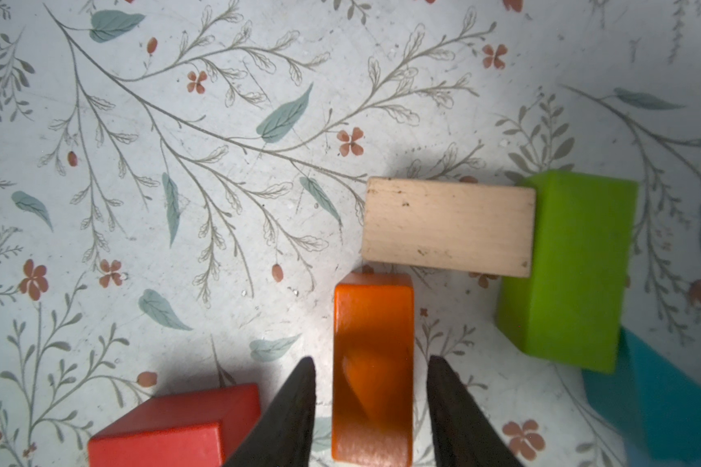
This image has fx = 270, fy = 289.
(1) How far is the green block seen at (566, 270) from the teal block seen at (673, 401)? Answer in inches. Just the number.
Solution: 1.9
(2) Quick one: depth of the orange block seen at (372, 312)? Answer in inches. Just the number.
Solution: 3.9
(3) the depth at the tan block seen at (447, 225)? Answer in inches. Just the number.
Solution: 3.8
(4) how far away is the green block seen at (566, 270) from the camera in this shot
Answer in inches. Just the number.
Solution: 3.6
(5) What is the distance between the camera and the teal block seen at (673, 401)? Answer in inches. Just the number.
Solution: 3.4
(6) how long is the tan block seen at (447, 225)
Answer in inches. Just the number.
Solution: 2.3
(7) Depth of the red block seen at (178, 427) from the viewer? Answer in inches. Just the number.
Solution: 4.1
